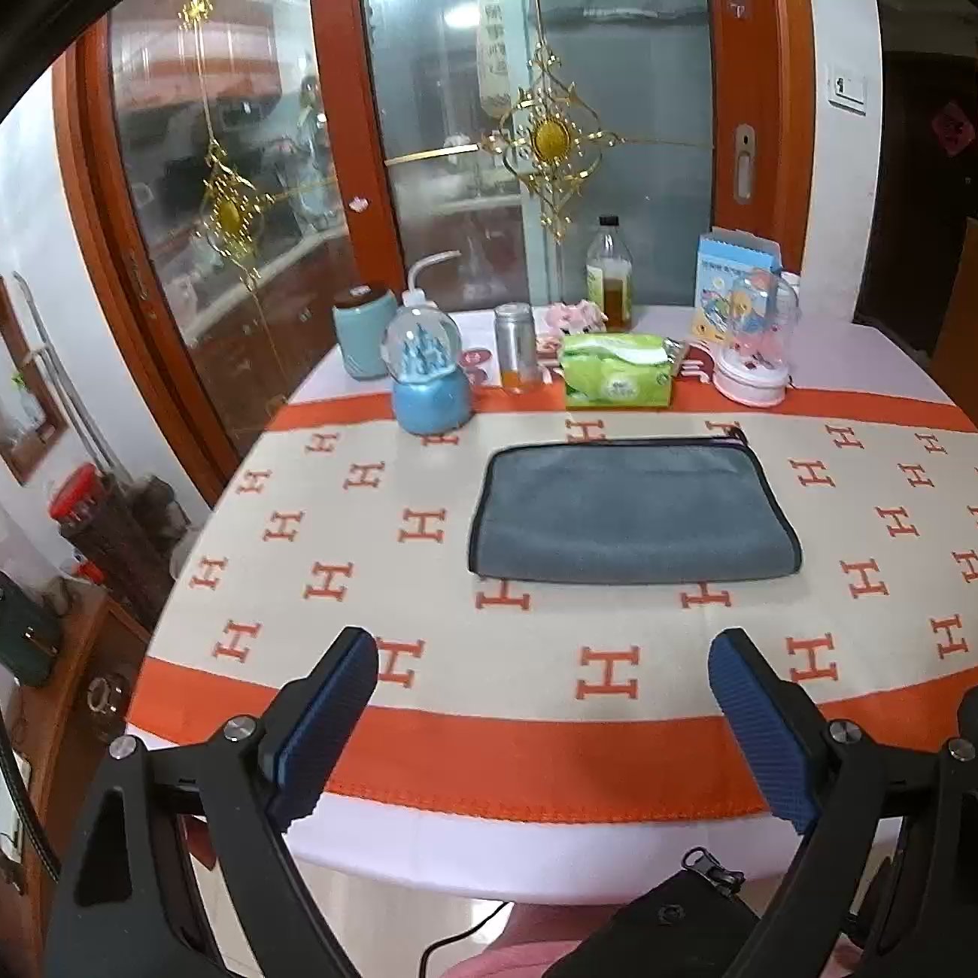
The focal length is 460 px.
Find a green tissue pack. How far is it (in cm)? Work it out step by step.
Position in the image: (615, 372)
Edges: (561, 371), (675, 369)
Apparent size = √((675 - 561)² + (371 - 369)²) = 114 px
Physical size ≈ 13.9 cm
Distance = focal length · physical size / apparent size = 460 · 13.9 / 114 = 56.1 cm
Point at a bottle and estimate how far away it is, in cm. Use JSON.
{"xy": [606, 275], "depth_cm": 65.7}
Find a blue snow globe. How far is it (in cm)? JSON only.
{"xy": [431, 377], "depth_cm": 51.9}
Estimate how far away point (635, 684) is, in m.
0.330
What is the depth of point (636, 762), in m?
0.287
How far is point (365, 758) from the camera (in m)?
0.298
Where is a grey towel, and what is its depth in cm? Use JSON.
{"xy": [633, 511], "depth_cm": 43.6}
